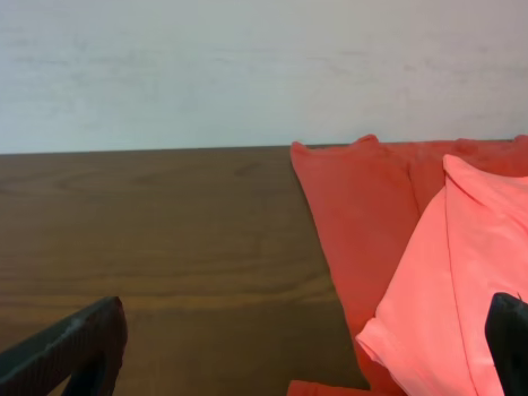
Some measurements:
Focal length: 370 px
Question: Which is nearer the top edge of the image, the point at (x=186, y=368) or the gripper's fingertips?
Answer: The gripper's fingertips.

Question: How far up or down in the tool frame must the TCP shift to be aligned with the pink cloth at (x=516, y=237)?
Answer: Down: 137 millimeters.

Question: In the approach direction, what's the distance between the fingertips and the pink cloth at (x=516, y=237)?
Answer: Approx. 266 millimeters.

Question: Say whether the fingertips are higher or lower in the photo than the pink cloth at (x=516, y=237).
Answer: Lower.

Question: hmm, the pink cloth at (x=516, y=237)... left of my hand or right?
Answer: Right!

